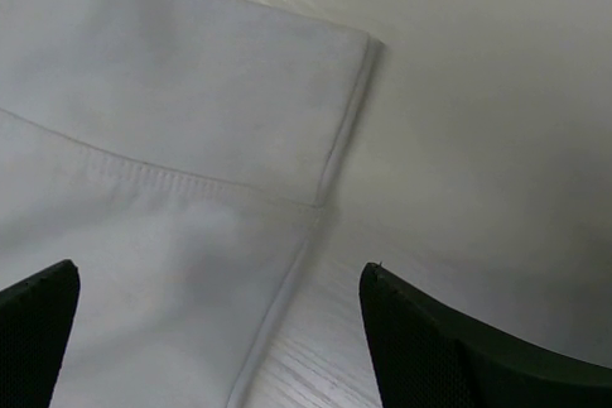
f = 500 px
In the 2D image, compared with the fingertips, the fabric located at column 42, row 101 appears higher.
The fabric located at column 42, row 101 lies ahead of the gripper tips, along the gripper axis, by 8.2 cm.
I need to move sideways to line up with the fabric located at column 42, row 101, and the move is 7.5 cm to the left.
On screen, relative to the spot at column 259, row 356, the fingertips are higher.
